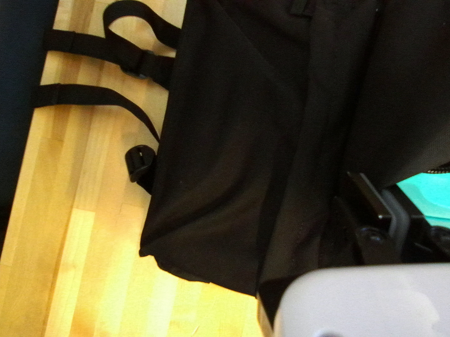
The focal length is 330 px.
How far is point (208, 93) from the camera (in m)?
0.310
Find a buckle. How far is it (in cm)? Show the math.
Location: (140, 163)
Endpoints: (137, 145), (144, 174)
Span in the image = √((144 - 137)² + (174 - 145)²) = 30 px
Real span ≈ 3.0 cm
Distance = focal length · real span / span in the image = 330 · 3.0 / 30 = 33.0 cm
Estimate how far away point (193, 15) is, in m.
0.314
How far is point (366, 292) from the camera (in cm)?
7.5
